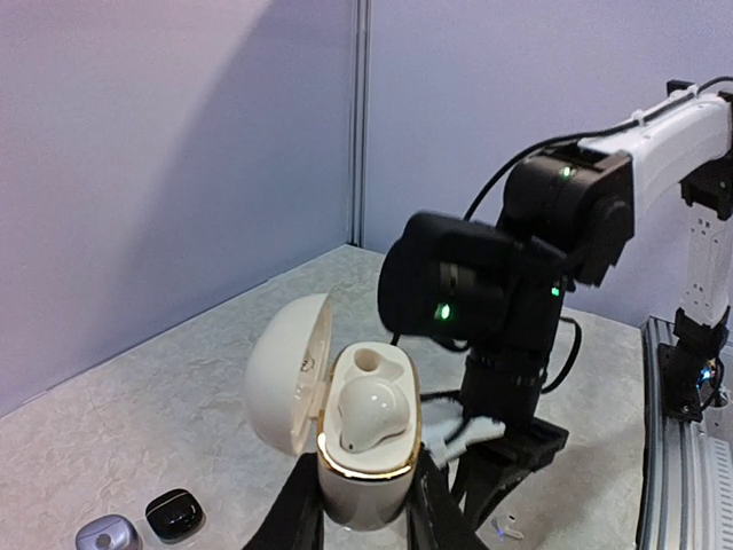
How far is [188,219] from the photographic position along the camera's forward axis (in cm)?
59.7

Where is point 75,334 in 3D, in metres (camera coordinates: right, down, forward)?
(-0.427, 0.096, 0.463)

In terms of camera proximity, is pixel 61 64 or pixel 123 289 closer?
pixel 61 64

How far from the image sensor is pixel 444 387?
0.496 m

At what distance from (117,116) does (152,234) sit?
0.191 metres

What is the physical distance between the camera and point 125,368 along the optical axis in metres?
0.487

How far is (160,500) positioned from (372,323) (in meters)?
0.423

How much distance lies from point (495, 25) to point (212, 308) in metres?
0.779

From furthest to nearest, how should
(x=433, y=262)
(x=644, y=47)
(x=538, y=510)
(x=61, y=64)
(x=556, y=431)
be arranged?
(x=644, y=47) → (x=61, y=64) → (x=538, y=510) → (x=556, y=431) → (x=433, y=262)

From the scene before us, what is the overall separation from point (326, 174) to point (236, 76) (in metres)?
0.332

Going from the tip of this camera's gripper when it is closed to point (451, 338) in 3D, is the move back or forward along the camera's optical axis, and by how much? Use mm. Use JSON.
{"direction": "forward", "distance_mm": 131}

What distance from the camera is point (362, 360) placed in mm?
99

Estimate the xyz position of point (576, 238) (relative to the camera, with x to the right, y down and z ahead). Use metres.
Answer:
(0.124, -0.018, 0.203)

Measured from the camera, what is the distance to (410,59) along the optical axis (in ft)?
2.576

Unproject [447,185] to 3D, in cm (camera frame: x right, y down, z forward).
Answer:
(18.7, -18.8, 84.5)

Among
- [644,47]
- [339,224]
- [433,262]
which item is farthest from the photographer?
[339,224]

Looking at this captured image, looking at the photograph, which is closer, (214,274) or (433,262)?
(433,262)

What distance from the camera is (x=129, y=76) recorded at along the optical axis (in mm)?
437

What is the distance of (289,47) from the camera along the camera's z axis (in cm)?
66.5

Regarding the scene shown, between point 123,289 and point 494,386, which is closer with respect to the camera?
point 494,386

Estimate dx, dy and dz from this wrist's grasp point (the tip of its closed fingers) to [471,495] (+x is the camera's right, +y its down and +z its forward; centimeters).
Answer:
(7.3, 10.2, 13.6)

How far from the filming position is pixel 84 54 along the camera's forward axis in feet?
1.211

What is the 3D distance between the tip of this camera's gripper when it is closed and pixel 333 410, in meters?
0.027

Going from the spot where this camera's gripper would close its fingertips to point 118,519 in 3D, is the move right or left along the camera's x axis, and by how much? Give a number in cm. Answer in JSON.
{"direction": "left", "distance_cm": 22.5}

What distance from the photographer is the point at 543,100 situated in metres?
0.660

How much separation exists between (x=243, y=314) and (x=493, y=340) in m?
0.504

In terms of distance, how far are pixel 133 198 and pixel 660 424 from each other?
0.819m
